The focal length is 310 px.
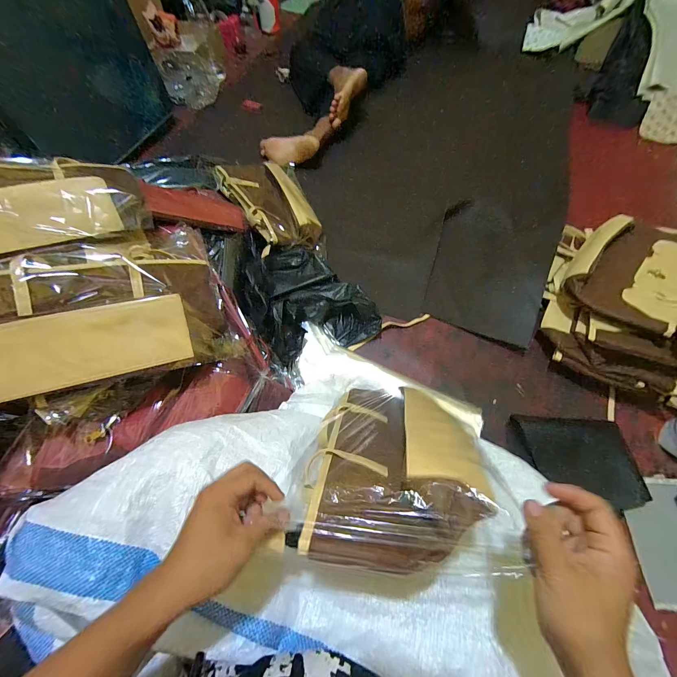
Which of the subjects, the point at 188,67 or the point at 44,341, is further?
the point at 188,67

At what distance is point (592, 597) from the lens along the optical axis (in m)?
0.230

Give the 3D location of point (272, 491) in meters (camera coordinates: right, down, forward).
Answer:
(-0.066, 0.152, 0.310)

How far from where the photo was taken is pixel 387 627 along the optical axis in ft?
1.238

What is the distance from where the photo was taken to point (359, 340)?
29.64 inches

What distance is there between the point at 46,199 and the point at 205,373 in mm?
410

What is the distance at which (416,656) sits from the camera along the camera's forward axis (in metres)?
0.357

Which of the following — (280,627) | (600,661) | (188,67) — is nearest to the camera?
(600,661)

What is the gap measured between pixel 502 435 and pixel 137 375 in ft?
2.387

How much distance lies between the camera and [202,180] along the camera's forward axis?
3.310ft

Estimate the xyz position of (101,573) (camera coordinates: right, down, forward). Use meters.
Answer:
(-0.267, 0.265, 0.350)

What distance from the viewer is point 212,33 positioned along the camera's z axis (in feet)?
4.589

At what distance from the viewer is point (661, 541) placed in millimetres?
600

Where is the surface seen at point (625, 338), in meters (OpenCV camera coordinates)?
(0.591, 0.000, 0.640)

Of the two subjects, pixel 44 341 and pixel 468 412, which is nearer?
pixel 44 341

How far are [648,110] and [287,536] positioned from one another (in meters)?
2.102

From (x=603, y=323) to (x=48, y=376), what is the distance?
104.2 cm

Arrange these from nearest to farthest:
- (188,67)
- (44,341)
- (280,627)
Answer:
(280,627) < (44,341) < (188,67)

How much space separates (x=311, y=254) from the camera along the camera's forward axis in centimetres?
80.4

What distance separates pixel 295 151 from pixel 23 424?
1.054m

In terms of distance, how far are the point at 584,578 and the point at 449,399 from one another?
462 mm

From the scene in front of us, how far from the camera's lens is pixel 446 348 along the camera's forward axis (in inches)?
29.37
